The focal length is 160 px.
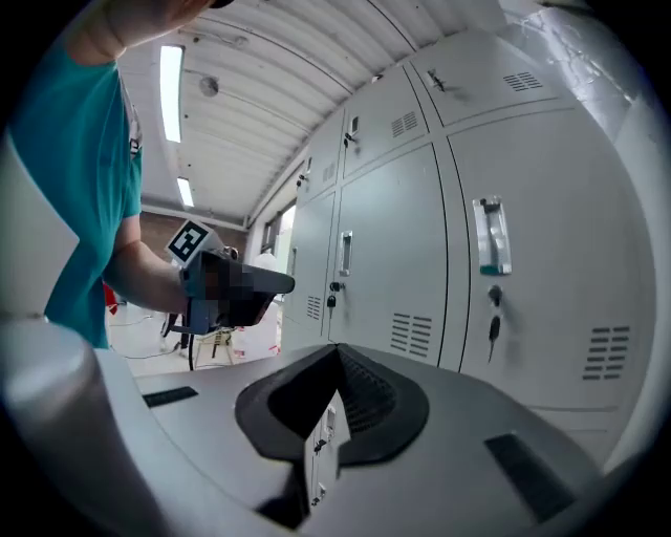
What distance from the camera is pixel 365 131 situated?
1.269 ft

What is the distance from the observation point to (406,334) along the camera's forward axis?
0.238 metres

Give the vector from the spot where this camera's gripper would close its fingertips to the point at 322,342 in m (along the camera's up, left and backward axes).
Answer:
(-0.146, 0.035, -0.292)

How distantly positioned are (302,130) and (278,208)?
179.6 cm

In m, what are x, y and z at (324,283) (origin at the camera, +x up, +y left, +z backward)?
(-0.044, 0.038, -0.431)

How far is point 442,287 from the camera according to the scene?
0.679 feet

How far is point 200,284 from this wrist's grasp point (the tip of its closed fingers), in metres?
0.183

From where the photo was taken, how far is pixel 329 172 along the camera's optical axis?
1.638 feet

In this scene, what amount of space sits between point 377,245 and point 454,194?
165mm

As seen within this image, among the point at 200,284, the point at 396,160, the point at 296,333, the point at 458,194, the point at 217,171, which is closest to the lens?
the point at 200,284

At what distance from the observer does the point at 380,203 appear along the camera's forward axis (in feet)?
1.050

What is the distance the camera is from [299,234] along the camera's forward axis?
1.975 feet

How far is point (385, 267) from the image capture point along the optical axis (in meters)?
0.291

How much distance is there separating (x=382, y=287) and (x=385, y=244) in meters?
0.083

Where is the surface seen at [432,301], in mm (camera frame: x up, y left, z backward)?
(-51, -142, -216)

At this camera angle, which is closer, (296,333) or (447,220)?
(447,220)

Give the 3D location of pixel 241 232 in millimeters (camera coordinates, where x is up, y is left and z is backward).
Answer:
(1045, 2838, -4187)

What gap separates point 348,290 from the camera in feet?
1.173

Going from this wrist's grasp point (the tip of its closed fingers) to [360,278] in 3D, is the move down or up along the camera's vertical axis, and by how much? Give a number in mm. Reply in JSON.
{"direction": "up", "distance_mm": 30}

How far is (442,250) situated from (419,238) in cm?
4.4

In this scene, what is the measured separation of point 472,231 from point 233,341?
2171 mm

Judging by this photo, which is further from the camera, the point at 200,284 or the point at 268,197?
the point at 268,197

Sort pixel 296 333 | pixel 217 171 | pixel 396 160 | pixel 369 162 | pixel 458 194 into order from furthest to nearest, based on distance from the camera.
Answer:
pixel 217 171 > pixel 296 333 > pixel 369 162 > pixel 396 160 > pixel 458 194

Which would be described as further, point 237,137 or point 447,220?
point 237,137

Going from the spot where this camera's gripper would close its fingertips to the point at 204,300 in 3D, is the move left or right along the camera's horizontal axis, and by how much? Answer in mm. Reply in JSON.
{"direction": "left", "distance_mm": 170}

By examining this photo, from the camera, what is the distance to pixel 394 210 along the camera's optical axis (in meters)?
0.290

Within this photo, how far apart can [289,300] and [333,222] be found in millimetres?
339
